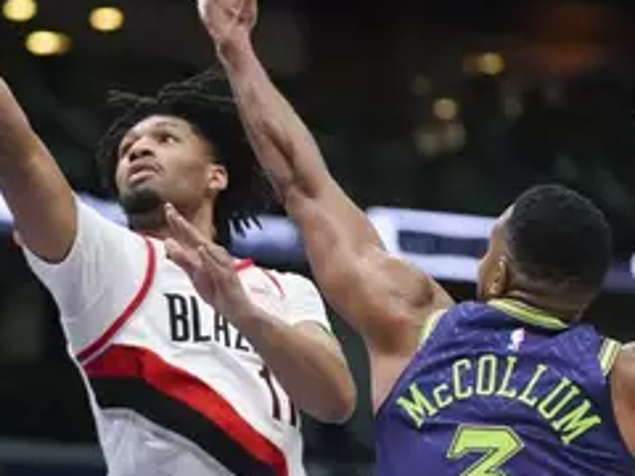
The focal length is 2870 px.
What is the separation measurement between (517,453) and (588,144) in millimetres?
14149

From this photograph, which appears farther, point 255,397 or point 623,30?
point 623,30

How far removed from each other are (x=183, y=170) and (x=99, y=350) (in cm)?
50

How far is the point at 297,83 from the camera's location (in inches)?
758

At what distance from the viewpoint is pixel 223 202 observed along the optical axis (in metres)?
6.46

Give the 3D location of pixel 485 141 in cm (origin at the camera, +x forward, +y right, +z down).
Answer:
(1887, 110, -63)

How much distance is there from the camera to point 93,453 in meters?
17.3

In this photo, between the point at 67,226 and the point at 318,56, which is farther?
the point at 318,56

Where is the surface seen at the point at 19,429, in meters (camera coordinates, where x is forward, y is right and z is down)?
(17.00, -1.77, 1.14)

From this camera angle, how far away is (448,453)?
203 inches

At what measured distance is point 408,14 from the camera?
20.3m

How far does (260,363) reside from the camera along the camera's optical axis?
19.6ft

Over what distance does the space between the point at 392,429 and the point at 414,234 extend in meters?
11.9

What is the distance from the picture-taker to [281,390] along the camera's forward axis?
5942mm

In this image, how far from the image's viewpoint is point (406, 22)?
20.3 metres

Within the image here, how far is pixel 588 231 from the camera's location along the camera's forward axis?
5.29 m

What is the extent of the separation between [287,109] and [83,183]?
10523 mm

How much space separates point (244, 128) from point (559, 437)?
4.02 ft

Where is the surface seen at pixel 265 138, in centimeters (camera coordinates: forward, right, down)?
(572, -10, -20)

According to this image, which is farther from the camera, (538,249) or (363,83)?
(363,83)

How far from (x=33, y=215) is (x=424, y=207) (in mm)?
11798
